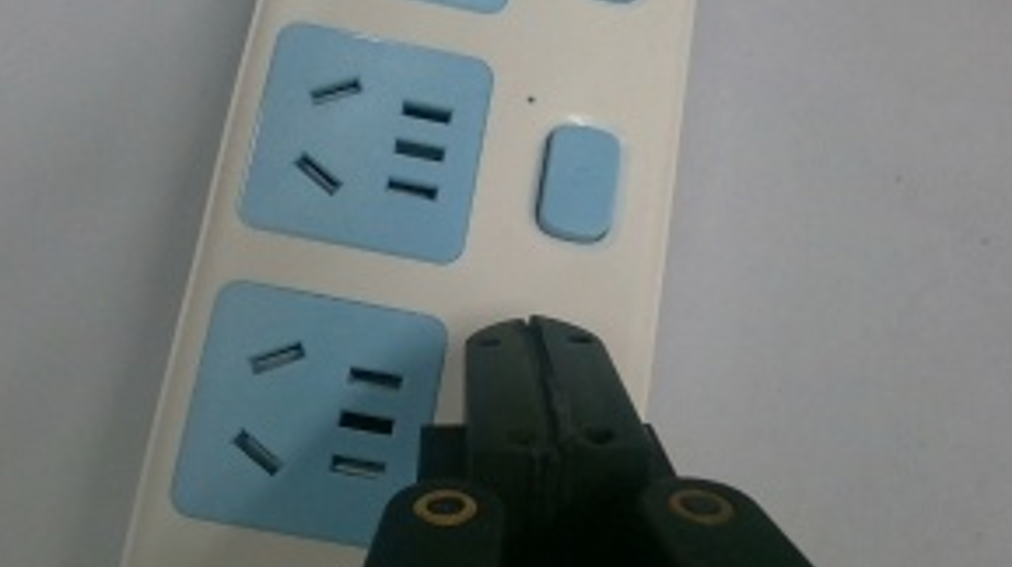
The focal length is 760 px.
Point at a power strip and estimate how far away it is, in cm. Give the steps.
Location: (446, 180)
Opposite edges: (202, 244), (653, 346)
Apparent size = sqrt((653 - 202)^2 + (346 - 244)^2) = 462 px
True size ≈ 6.9 cm
Depth = focal length * true size / apparent size = 760 * 6.9 / 462 = 11.4 cm
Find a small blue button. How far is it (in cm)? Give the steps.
Location: (579, 173)
Opposite edges: (579, 127), (579, 239)
Apparent size = 239 - 127 = 112 px
True size ≈ 1.8 cm
Depth = focal length * true size / apparent size = 760 * 1.8 / 112 = 12.2 cm
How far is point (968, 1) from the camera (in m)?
0.165
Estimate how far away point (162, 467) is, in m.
0.106
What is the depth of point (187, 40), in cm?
14.8
